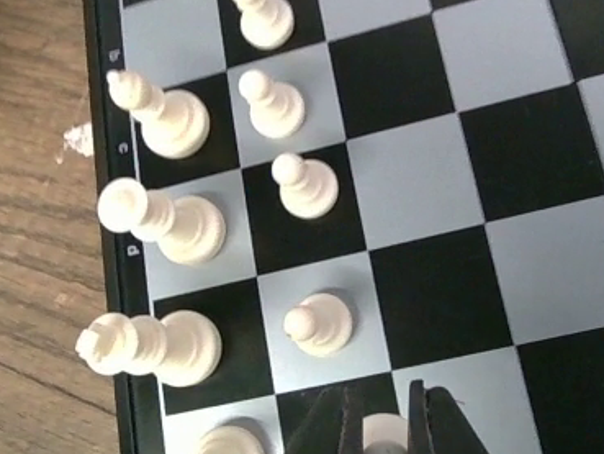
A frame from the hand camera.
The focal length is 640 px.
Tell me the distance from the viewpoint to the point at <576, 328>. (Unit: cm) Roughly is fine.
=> 15 cm
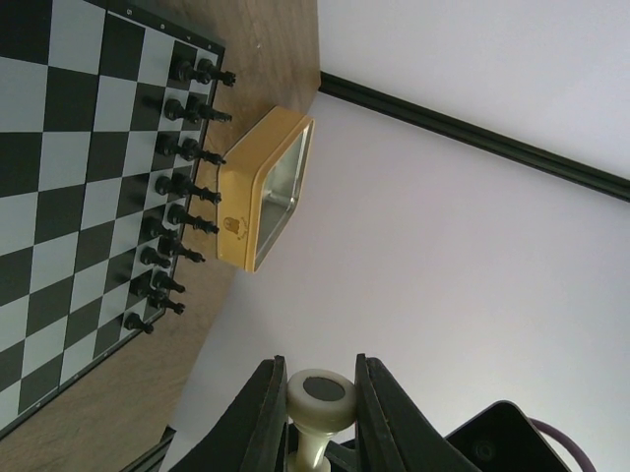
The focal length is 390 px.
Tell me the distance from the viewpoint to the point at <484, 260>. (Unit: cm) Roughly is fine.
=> 73 cm
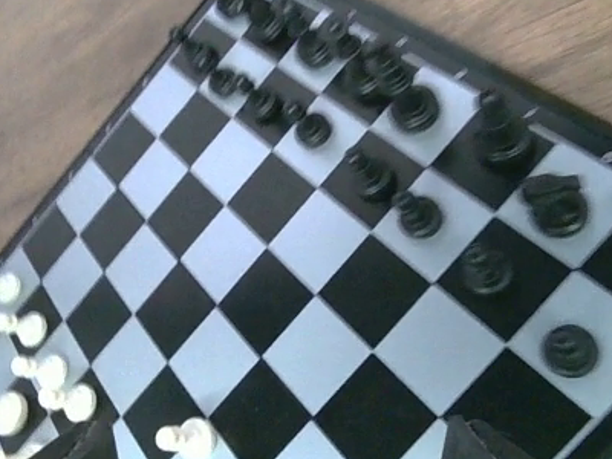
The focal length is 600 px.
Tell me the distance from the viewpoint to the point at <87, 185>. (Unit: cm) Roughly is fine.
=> 31 cm
